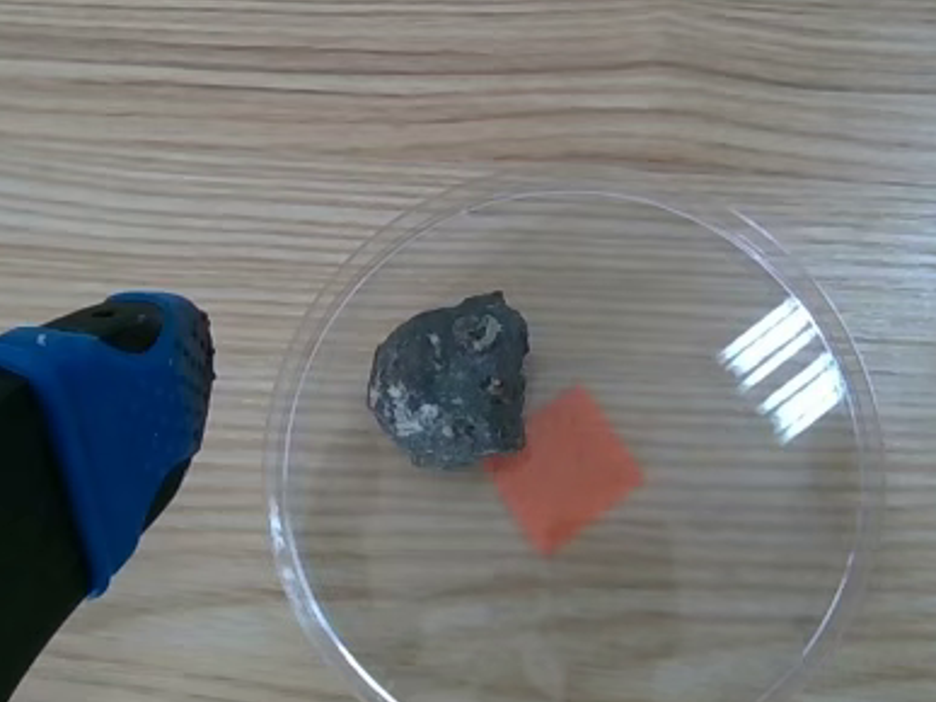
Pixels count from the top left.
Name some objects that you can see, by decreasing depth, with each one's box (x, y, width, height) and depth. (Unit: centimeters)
orange paper square: [486, 385, 157, 169]; 15.2 cm
dark gray rock: [368, 293, 162, 177]; 15.1 cm

